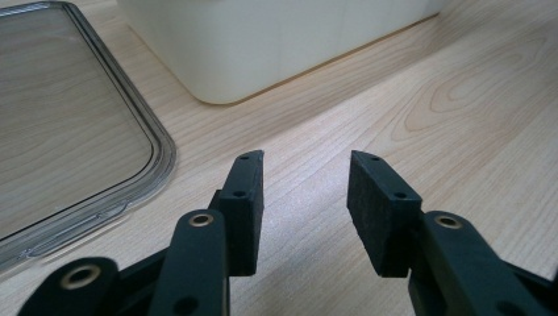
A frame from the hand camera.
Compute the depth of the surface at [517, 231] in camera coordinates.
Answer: 13.6 centimetres
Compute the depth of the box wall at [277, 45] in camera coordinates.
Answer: 18.1 centimetres
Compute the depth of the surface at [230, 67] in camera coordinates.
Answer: 17.1 centimetres
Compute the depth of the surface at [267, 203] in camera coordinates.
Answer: 14.5 centimetres
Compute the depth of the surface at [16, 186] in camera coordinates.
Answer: 14.8 centimetres
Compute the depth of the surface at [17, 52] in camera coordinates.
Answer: 23.4 centimetres
